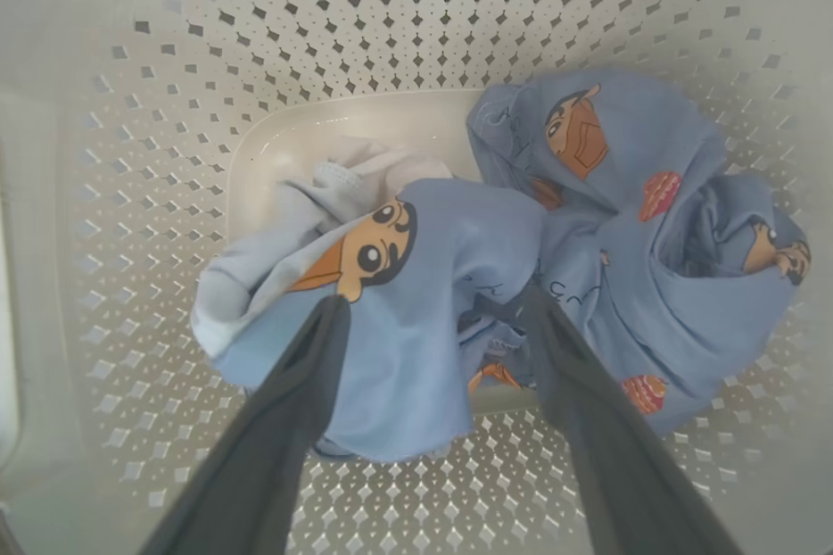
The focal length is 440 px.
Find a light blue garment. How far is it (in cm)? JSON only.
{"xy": [653, 230], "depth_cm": 13.2}
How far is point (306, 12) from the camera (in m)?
0.161
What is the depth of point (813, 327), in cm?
15.4
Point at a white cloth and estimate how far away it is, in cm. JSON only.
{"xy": [265, 261], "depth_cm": 14.1}
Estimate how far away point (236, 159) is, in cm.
20.7
